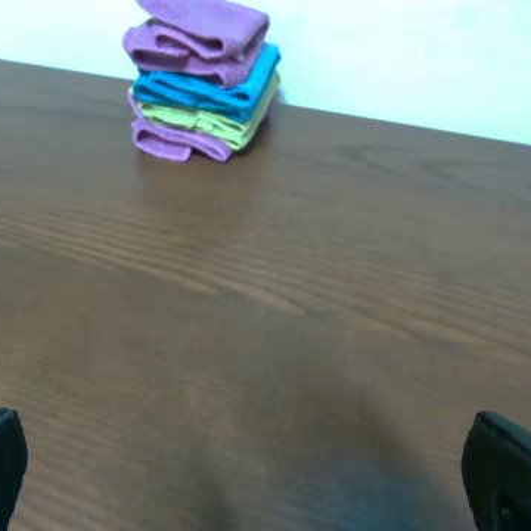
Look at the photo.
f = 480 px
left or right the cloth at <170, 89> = left
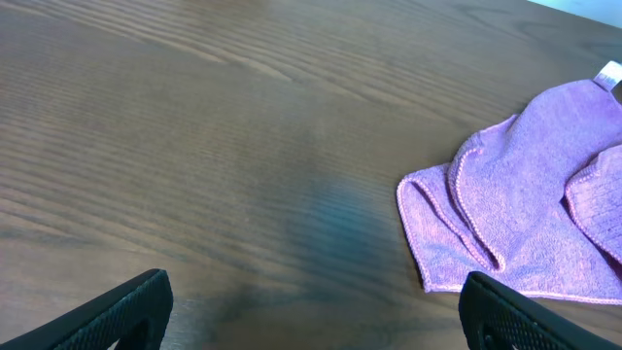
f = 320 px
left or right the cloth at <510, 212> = right
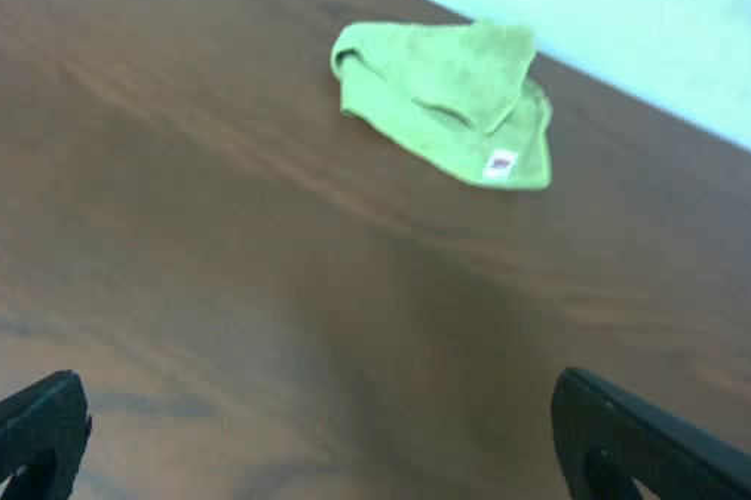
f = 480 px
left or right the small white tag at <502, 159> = right
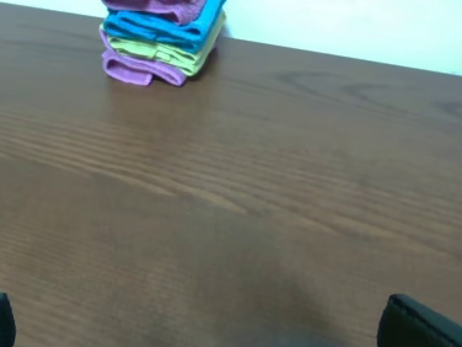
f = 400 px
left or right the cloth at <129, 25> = left
